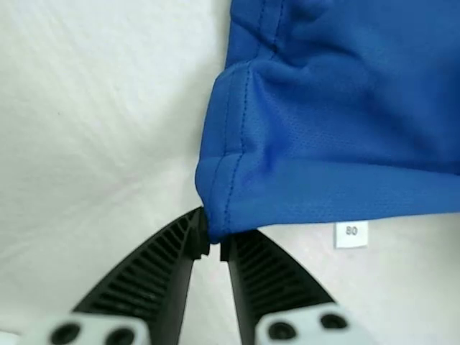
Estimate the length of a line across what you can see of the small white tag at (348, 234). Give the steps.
Actual span ≈ 1.7 cm
Edges: (335, 235), (367, 233)
Apparent span = √((367 − 335)² + (235 − 233)²) = 32 px
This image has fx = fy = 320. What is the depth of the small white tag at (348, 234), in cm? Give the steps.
Depth = focal length × actual span ÷ apparent span = 320 × 1.7 ÷ 32 = 17.0 cm
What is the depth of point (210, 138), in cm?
14.7
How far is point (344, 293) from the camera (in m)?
0.190
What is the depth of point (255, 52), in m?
0.143
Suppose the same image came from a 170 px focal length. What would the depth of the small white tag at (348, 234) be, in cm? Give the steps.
Depth = focal length × actual span ÷ apparent span = 170 × 1.7 ÷ 32 = 9.0 cm
